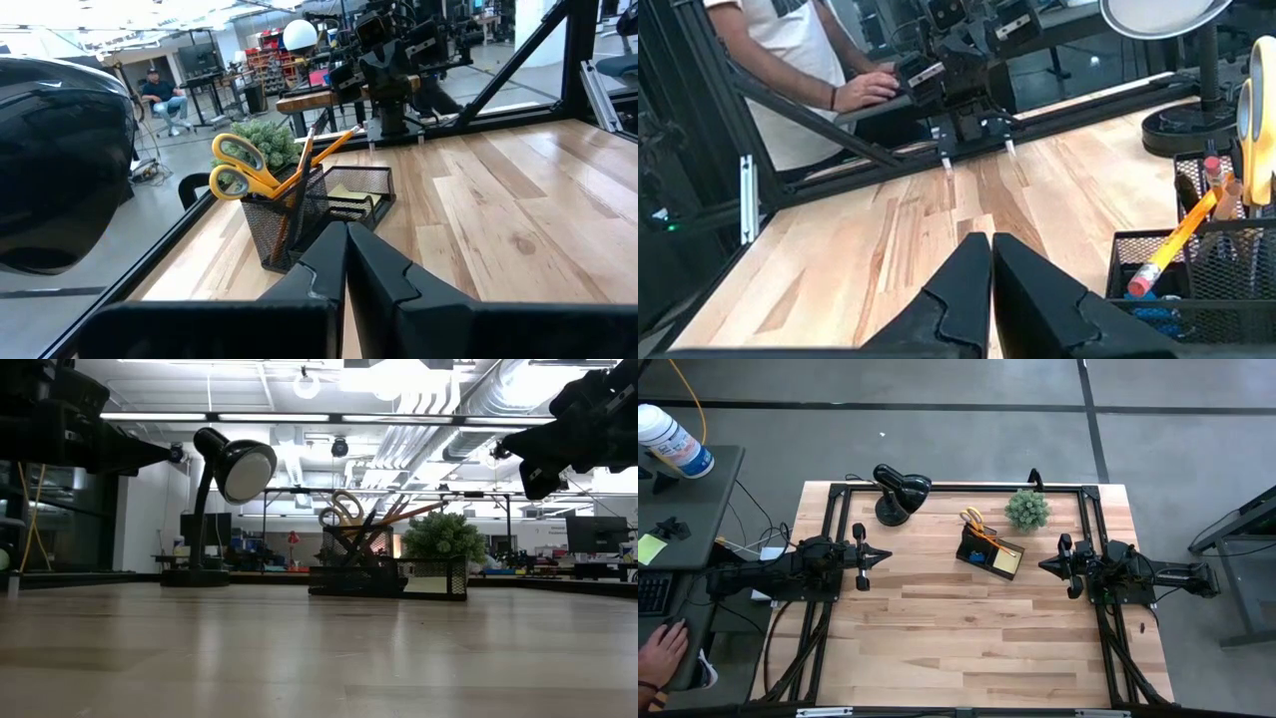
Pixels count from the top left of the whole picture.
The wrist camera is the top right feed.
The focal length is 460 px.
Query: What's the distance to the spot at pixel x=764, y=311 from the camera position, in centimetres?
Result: Around 47.9 cm
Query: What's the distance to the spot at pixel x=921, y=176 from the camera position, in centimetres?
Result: Around 72.7 cm
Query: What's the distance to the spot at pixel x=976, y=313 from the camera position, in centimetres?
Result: Around 6.7 cm
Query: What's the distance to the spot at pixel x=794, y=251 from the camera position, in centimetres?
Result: Around 59.7 cm
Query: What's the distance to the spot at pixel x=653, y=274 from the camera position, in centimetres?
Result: Around 230.6 cm
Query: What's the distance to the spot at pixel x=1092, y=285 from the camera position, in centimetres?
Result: Around 37.5 cm
